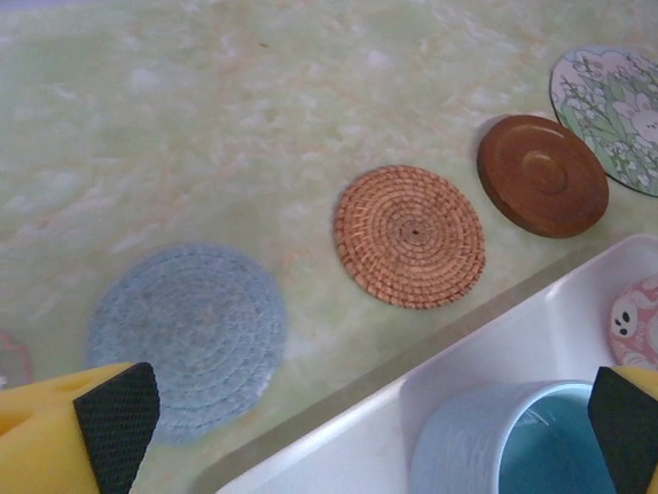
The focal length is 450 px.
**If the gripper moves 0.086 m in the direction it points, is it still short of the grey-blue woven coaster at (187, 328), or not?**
Yes.

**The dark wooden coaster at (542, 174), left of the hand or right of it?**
right

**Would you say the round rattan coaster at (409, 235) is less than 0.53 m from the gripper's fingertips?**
Yes.

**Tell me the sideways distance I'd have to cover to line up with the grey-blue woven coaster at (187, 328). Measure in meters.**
left 0.103

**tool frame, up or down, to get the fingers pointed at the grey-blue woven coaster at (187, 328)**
down

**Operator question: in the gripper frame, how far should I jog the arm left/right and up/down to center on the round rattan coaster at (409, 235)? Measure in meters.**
right 0.024, down 0.088

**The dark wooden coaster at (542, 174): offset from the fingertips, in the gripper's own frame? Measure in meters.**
right 0.134, down 0.072, forward 0.264

